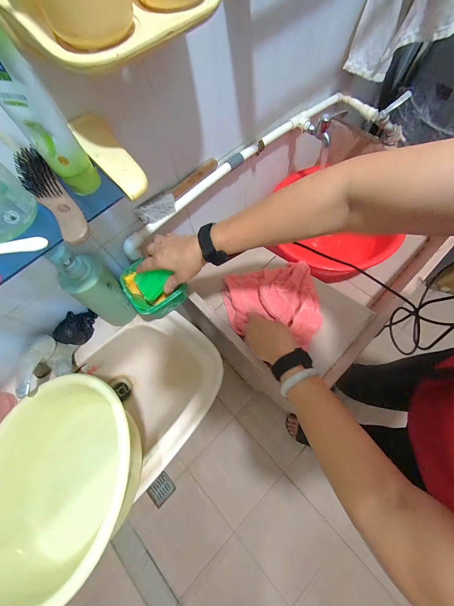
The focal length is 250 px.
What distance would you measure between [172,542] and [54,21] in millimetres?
1490

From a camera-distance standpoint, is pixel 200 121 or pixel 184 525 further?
pixel 184 525

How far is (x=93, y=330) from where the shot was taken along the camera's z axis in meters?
0.569

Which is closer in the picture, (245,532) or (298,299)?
(298,299)

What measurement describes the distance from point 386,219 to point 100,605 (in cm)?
144.7

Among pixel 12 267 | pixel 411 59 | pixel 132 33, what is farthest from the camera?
pixel 411 59

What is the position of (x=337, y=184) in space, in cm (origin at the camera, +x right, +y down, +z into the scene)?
(12.7, -13.7, 28.0)

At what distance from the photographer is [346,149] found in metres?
0.825

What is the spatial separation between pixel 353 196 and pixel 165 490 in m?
1.328

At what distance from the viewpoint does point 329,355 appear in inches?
21.01

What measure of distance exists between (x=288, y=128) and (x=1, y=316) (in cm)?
73.7

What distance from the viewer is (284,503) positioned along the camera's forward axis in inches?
43.00

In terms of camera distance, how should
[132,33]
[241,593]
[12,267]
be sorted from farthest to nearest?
[241,593], [12,267], [132,33]

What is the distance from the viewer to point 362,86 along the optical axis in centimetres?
64.3

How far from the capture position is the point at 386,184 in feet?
0.829

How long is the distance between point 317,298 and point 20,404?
0.653 meters

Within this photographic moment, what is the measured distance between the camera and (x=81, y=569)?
311 millimetres

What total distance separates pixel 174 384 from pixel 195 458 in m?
0.773

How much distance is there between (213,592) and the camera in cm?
99.0

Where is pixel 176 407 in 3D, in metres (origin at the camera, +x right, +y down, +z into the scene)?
(-0.111, 0.229, 0.557)

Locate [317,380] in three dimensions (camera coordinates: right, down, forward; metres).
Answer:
(0.132, 0.112, 0.362)

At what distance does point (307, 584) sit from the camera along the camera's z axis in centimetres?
98.2

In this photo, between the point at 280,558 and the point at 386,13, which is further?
the point at 280,558
